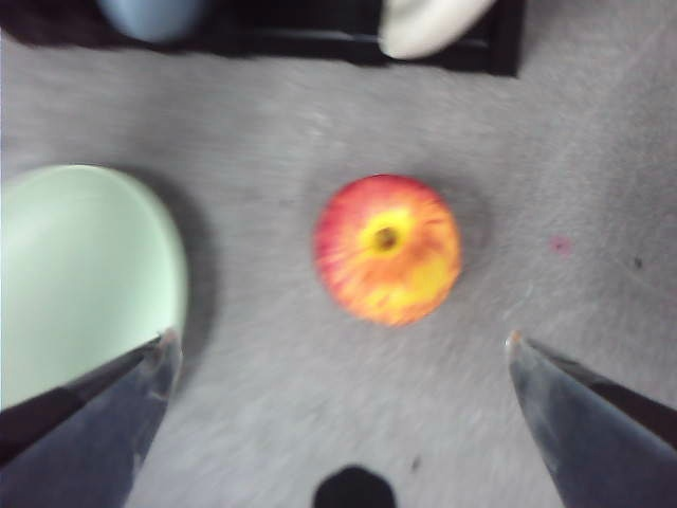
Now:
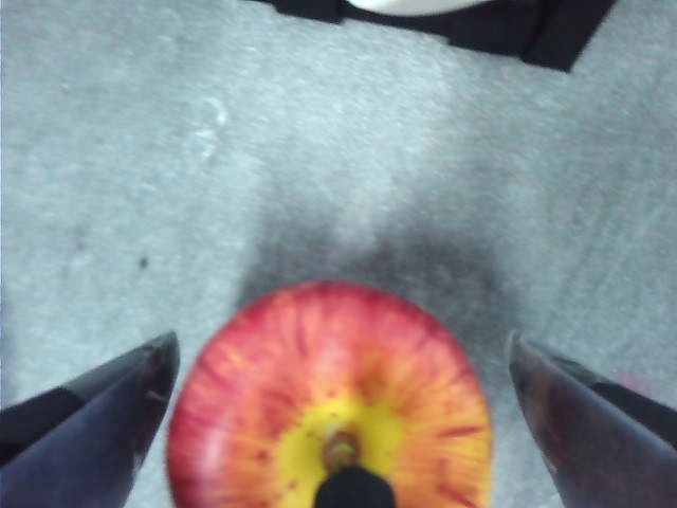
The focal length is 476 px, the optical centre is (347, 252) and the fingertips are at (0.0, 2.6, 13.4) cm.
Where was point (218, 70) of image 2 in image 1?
[321, 99]
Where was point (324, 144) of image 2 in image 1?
[381, 131]
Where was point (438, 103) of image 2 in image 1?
[442, 102]
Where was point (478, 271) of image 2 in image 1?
[468, 188]
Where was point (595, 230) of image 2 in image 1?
[533, 159]
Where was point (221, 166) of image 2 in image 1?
[326, 149]
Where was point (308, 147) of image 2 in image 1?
[373, 134]
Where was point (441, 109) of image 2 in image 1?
[444, 105]
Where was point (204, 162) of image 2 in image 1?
[317, 147]
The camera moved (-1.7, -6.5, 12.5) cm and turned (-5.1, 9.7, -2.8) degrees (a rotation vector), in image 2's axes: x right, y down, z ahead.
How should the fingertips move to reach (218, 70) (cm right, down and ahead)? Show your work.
Match in image 1: (321, 99)
Lens distortion: small
With the camera's turn undone = (321, 99) rotated by (5.1, -9.7, 2.8) degrees = (245, 43)
Shift in x = 245 - 218 = 27 px
Pixels from centre = 245 - 347 = -102 px
Depth = (focal length · move right - pixels from centre · move ahead) / shift = (476 · (-1.7) - (-102) · 12.5) / 27 = (-809.2 - (-1275)) / 27 = 465.8 / 27 = 17.3 cm
Right of the camera = (x - centre x) · depth / focal length = (218 - 347) · 17.3 / 476 = -4.7 cm
Down from the camera = (y - centre y) · depth / focal length = (70 - 252) · 17.3 / 476 = -6.6 cm
Offset = (right, down, depth) - fingertips = (-4.7, -6.6, 17.3) - (0.0, 2.6, 13.4) = (-4.7, -9.2, 3.9) cm
If I closed now, would that point be between the fingertips? no
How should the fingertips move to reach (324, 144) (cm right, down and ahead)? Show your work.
Match in image 1: (381, 131)
Lens distortion: small
With the camera's turn undone = (381, 131) rotated by (5.1, -9.7, 2.8) degrees = (307, 84)
Shift in y = 84 - 144 = -60 px
Pixels from centre = 84 - 252 = -168 px
Depth = (focal length · move down - pixels from centre · move ahead) / shift = (476 · (-6.5) - (-168) · 12.5) / (-60) = (-3094 - (-2100)) / (-60) = -994 / (-60) = 16.6 cm
Right of the camera = (x - centre x) · depth / focal length = (324 - 347) · 16.6 / 476 = -0.8 cm
Down from the camera = (y - centre y) · depth / focal length = (144 - 252) · 16.6 / 476 = -3.8 cm
Offset = (right, down, depth) - fingertips = (-0.8, -3.8, 16.6) - (0.0, 2.6, 13.4) = (-0.8, -6.4, 3.2) cm
If I closed now, would that point be between the fingertips? no
